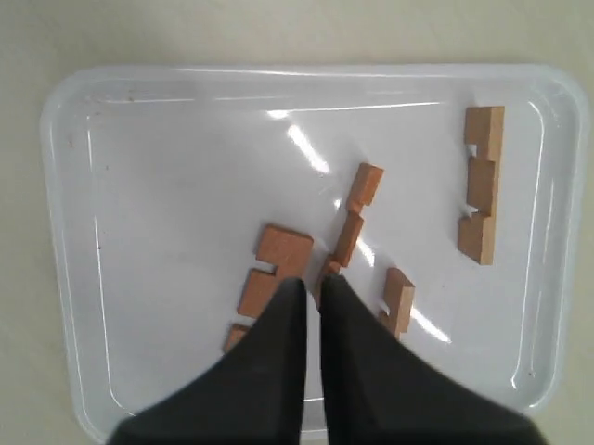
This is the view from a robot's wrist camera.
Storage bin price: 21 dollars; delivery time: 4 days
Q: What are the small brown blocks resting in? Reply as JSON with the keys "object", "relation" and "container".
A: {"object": "small brown blocks", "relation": "in", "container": "clear tray"}
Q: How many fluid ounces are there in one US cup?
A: 8 fluid ounces
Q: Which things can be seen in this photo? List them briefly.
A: Brown blocks, a clear tray, dark gripper fingers, a pale surface
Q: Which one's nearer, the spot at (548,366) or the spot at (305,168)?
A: the spot at (305,168)
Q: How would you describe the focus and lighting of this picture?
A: The image is slightly soft, with bright streaks of light reflected off the shiny surface.
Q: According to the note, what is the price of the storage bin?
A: 21 dollars
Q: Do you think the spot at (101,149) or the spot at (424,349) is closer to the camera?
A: the spot at (101,149)
